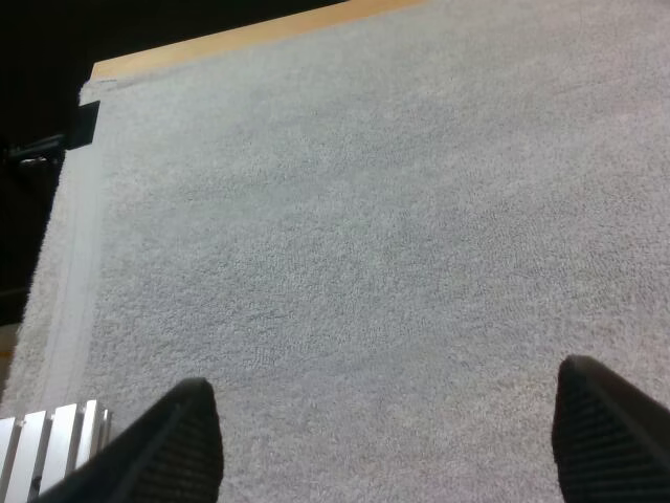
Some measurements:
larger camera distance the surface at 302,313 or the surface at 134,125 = surface at 134,125
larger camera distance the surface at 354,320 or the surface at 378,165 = surface at 378,165
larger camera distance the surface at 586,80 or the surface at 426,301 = surface at 586,80
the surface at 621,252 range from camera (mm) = 322
